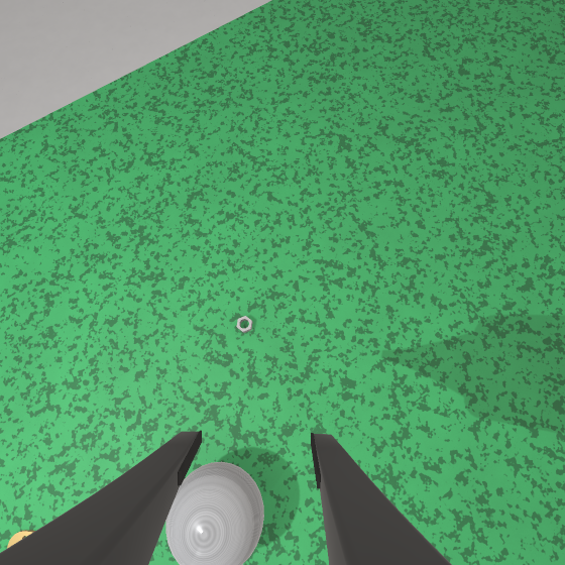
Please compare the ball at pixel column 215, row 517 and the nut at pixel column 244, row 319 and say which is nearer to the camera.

The ball

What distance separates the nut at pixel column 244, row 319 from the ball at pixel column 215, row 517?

5.9 in

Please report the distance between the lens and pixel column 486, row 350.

11.8 in

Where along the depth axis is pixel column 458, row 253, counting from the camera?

12.9 in

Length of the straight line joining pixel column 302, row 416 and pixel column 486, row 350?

6.7 in

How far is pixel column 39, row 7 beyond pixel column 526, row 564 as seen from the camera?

44.3 in

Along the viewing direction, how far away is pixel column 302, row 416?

11.4 in

